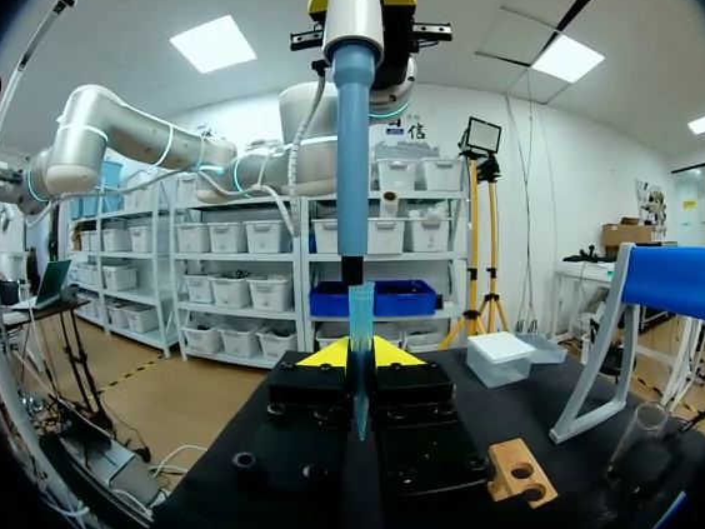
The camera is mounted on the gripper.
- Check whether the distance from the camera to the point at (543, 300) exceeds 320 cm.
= no
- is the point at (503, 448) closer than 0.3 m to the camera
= yes
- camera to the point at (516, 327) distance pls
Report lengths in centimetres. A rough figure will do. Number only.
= 222
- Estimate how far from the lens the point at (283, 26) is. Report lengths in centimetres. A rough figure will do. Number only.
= 132
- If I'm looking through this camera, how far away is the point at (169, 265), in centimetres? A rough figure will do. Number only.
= 238
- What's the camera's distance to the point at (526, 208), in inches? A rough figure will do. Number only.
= 85
